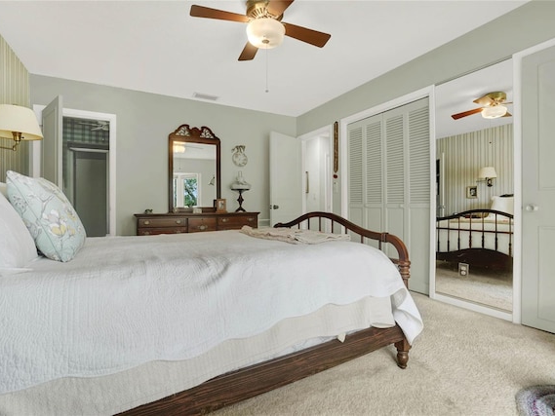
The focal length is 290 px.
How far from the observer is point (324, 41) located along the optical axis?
2316 mm

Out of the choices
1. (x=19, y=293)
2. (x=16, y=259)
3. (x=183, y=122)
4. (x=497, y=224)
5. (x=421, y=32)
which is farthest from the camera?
(x=183, y=122)

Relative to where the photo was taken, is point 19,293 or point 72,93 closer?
point 19,293

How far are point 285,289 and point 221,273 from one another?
27 cm

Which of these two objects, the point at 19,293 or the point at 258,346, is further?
the point at 258,346

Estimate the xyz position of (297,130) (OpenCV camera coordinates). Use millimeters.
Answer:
(371, -1394, 5167)

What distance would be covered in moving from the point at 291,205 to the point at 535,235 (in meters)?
3.27

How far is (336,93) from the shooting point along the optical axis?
13.4 feet

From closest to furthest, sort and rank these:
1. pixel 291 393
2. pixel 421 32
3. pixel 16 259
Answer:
pixel 16 259 < pixel 291 393 < pixel 421 32

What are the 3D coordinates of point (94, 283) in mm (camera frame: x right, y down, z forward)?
(-568, 233, 916)

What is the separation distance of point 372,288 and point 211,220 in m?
2.96

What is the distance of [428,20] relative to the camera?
2.47 m

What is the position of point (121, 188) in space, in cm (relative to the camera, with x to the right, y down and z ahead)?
(-208, -26, 393)

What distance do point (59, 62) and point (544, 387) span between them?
485cm

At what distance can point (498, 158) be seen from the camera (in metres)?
3.56

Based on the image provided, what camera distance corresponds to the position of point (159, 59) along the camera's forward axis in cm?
317

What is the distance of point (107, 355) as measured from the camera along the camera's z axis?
883mm

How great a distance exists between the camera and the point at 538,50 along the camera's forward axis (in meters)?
2.15

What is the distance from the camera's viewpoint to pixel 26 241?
112cm

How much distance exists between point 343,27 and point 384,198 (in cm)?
191

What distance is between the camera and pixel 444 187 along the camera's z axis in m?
4.02

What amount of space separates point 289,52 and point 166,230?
258 centimetres

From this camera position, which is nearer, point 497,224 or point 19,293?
point 19,293
